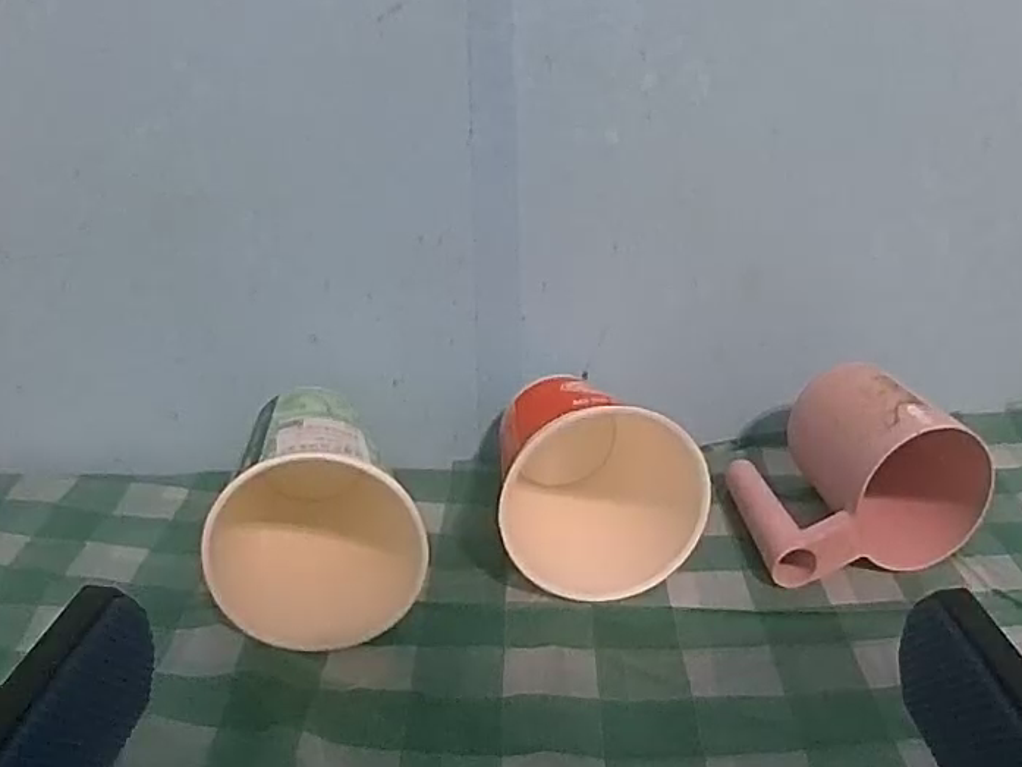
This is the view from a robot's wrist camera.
Which side of the red paper cup at [601, 497], right or left in the camera view, faces away from the green paper cup at [315, 537]?
Options: right | left
Answer: right
If this image were projected onto a see-through screen, is the pink plastic mug on the left or right for viewers behind the screen?
Options: right | left
Answer: left
Along the camera's left-right direction, which way would the green paper cup at [315, 537] have to move to get farther from the pink plastic mug: left or right?
Options: right | left
Answer: left
